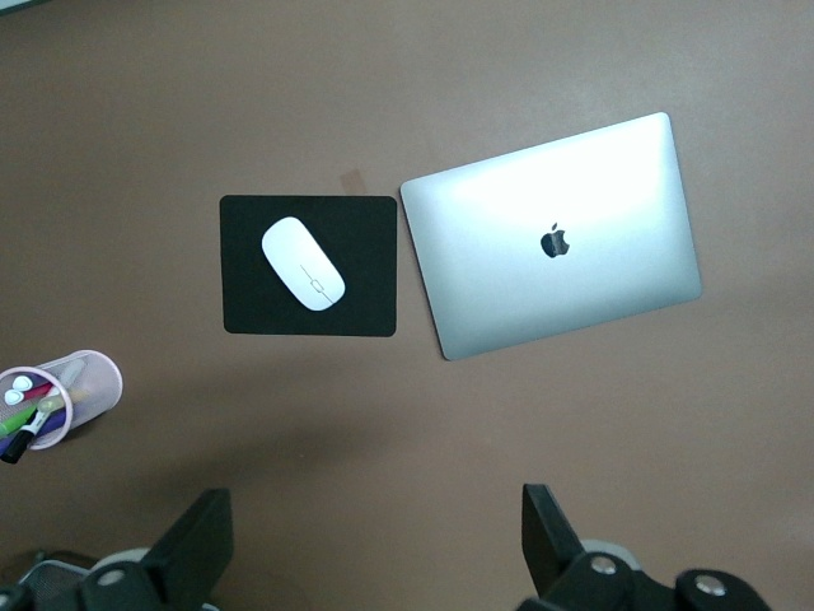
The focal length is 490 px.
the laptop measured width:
208 millimetres.
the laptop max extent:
301 millimetres.
